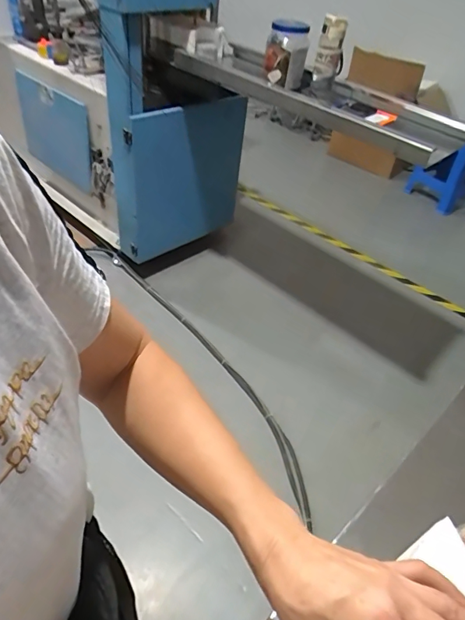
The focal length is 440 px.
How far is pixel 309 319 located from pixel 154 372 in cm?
179.6

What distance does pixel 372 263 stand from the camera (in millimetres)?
2486

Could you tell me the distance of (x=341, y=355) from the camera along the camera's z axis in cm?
203.3

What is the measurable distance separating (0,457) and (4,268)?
93 mm

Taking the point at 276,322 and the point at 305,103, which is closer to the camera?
the point at 305,103

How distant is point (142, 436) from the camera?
366 mm

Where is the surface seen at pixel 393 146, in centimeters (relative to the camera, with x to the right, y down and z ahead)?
(43.7, -44.5, 119.5)

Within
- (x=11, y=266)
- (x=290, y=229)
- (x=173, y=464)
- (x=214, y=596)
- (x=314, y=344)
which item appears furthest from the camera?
(x=290, y=229)

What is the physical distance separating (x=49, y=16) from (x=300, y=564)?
7.177 ft

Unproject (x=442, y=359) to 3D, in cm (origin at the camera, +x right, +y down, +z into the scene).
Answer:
(96.0, 22.8, 200.6)

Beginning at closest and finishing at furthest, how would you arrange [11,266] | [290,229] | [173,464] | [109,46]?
1. [11,266]
2. [173,464]
3. [109,46]
4. [290,229]

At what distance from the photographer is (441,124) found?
1370mm

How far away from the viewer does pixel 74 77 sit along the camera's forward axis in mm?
1846

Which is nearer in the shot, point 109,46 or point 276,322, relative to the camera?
point 109,46

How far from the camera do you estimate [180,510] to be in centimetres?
130.3

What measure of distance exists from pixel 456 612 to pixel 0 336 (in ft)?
1.03

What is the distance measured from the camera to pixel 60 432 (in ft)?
0.82

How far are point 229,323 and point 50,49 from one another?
1.46m

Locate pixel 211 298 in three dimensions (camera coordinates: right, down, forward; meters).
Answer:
(-0.106, -0.061, 2.258)

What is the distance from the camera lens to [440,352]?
6.661 ft

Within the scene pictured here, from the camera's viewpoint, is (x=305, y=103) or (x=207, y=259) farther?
(x=207, y=259)

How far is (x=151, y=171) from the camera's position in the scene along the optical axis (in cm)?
170.5

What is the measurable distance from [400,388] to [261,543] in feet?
5.61
